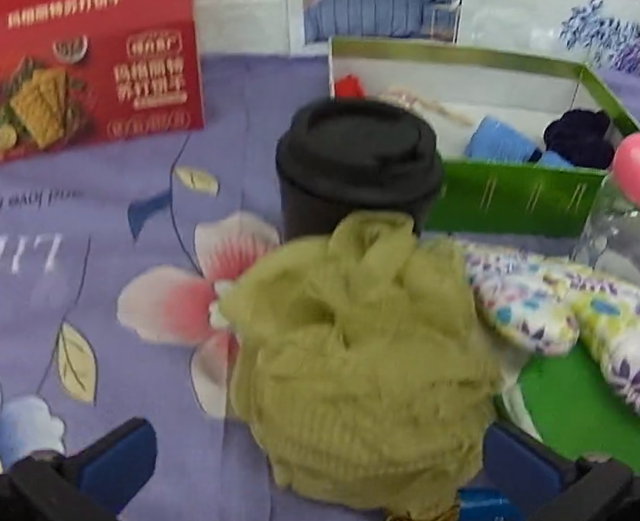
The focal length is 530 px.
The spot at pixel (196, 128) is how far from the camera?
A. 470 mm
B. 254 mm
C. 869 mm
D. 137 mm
A.
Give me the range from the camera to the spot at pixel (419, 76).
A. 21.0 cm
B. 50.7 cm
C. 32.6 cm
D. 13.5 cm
B.
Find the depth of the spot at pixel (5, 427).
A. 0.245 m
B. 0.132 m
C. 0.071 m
A.
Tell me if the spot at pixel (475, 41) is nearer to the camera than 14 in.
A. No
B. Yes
A.
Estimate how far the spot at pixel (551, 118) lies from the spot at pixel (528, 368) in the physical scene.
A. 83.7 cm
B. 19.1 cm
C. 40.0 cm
C.
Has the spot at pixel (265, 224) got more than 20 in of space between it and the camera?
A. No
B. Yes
A.
